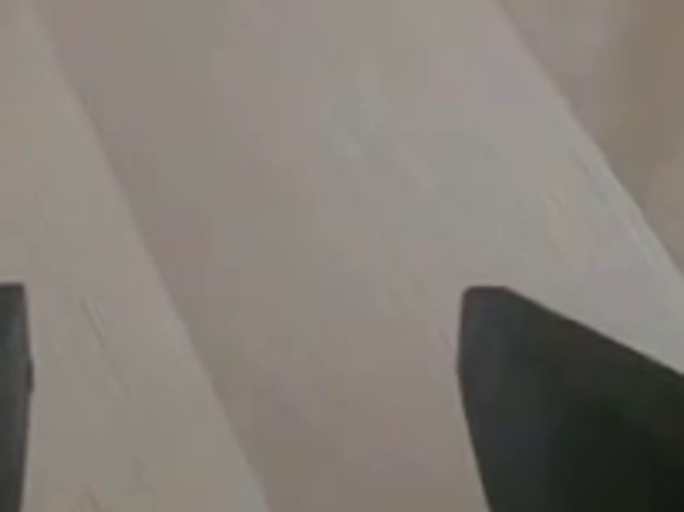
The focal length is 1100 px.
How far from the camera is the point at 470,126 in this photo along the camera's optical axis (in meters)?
0.231

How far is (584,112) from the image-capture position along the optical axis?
0.750 ft

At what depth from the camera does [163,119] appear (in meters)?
0.241

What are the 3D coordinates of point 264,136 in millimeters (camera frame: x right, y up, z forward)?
(-17, 26, 237)

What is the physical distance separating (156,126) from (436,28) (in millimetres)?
64

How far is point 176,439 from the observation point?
224mm

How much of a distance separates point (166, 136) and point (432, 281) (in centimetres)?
6.6

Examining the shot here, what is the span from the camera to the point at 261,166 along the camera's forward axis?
23.5 centimetres

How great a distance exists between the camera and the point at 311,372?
22.4cm

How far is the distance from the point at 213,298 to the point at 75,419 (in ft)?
0.127

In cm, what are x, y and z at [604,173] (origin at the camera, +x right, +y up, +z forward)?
(5.0, 1.7, 22.5)

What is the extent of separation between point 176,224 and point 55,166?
0.107ft

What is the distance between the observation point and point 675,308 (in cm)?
21.8

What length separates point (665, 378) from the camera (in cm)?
9.1

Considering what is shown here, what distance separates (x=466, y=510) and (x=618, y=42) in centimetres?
9.7

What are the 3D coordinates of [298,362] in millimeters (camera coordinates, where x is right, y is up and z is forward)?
(-10, -21, 225)

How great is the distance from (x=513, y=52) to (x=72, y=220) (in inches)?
3.97

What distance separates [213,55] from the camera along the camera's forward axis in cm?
24.3
